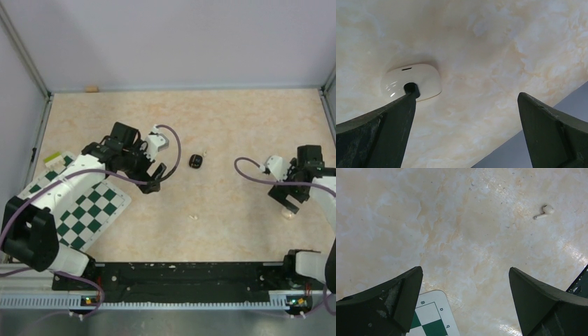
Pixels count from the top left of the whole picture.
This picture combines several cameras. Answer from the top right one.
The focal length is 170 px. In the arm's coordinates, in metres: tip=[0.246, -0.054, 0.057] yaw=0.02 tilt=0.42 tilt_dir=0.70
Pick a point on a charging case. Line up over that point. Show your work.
Charging case: pixel (421, 78)
Where the gripper would land: (453, 69)
Offset right in the picture ≈ -0.034 m
Offset up in the picture ≈ 0.002 m
Picture right, in the arm's axes = (cos(yaw), sin(yaw)) = (cos(0.02), sin(0.02)) = (1.000, 0.020)
Picture up, in the arm's axes = (-sin(yaw), cos(yaw)) = (-0.020, 1.000)
Move = offset right × picture right + offset up × picture up = -0.034 × (1.000, 0.020) + 0.002 × (-0.020, 1.000) = (-0.034, 0.001) m
New position = tip + move = (0.246, -0.054) + (-0.034, 0.001) = (0.212, -0.053) m
Length of the move = √((-0.034)² + 0.001²) = 0.034 m
Lined up before moving (within 0.02 m)? 0.034 ≥ 0.02, so no
